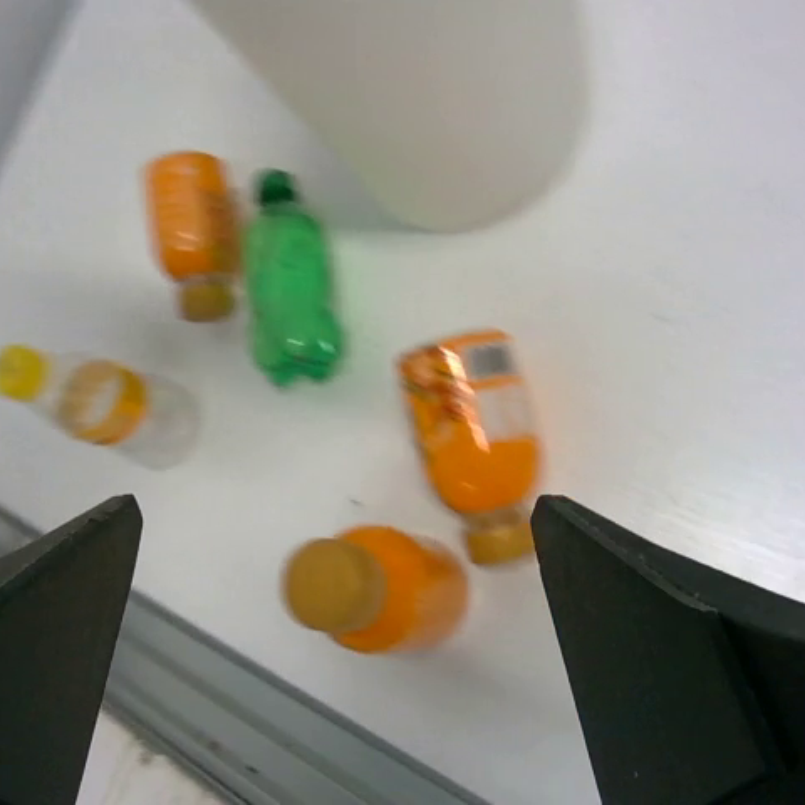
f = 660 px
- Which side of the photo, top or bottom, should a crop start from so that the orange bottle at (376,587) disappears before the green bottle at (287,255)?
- bottom
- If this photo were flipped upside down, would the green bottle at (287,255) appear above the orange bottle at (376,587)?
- no
